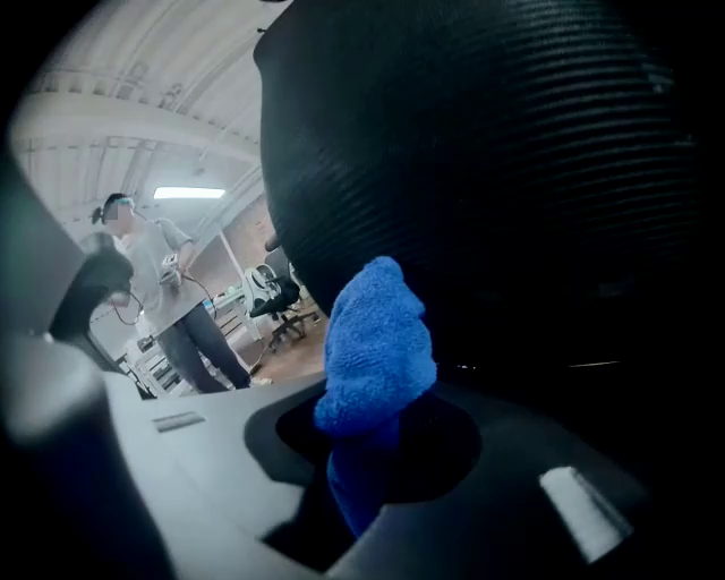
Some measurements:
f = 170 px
Between the spot at pixel (250, 297) and the spot at pixel (253, 327), the one lying at greater depth is the spot at pixel (253, 327).
Seen from the camera, the spot at pixel (269, 291) lies at a depth of 1.5 m.
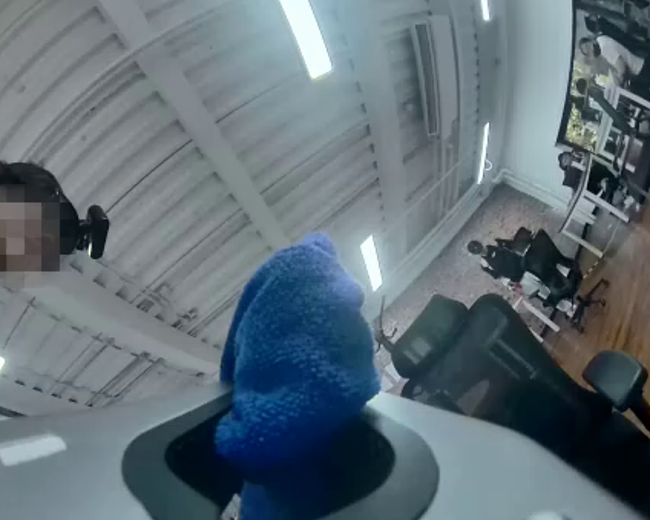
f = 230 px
Between the spot at pixel (236, 111) and the spot at pixel (132, 123), the one lying at greater depth is the spot at pixel (236, 111).
Seen from the camera, the spot at pixel (296, 102) lies at a depth of 1.7 m.
